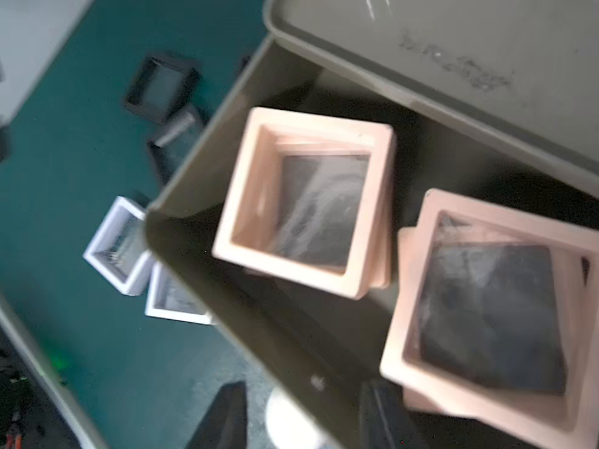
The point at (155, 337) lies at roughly 39.8 cm from the camera.
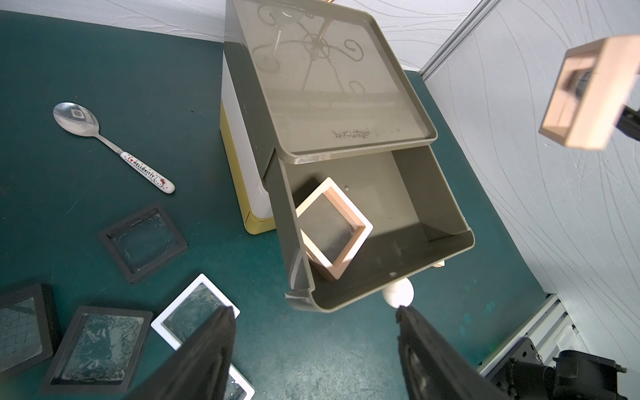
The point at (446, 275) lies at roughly 46.6 cm from the camera.
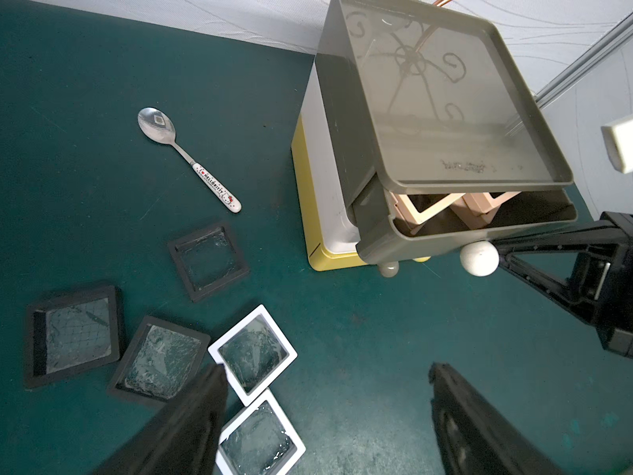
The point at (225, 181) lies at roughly 36.5 cm from the camera.
